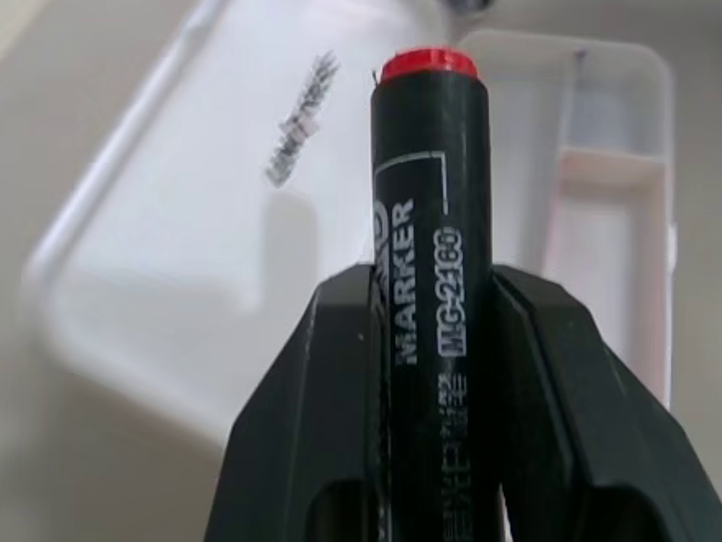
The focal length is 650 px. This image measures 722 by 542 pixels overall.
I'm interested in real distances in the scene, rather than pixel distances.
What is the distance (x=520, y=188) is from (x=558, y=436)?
0.187 meters

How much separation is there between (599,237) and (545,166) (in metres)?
0.036

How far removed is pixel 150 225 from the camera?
0.160m

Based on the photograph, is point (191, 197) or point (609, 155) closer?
point (191, 197)

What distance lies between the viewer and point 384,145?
9.5 cm

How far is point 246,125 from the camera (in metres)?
0.186

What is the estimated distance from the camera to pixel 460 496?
0.081 m

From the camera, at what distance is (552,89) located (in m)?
0.265

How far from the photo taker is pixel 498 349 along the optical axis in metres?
0.086

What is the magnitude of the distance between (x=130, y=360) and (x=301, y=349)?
0.286ft

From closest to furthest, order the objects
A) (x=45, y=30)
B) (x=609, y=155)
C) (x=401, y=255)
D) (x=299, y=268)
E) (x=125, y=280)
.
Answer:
(x=401, y=255) → (x=125, y=280) → (x=299, y=268) → (x=609, y=155) → (x=45, y=30)

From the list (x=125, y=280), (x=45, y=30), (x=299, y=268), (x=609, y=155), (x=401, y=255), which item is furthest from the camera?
(x=45, y=30)

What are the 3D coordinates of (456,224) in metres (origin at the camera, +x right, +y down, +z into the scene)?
(0.013, -0.007, 0.089)

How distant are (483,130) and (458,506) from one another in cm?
5.3

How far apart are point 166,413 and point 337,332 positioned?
97 mm

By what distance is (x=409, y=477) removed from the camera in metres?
0.082

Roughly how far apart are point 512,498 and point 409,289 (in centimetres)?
2.9

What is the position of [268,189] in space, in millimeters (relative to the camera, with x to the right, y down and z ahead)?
(-27, -24, 188)

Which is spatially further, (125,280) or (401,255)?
(125,280)

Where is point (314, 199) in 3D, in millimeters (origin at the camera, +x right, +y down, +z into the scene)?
(-14, -22, 200)

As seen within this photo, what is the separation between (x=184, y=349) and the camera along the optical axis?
0.525 feet

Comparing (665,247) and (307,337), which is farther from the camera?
(665,247)

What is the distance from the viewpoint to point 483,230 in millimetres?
91
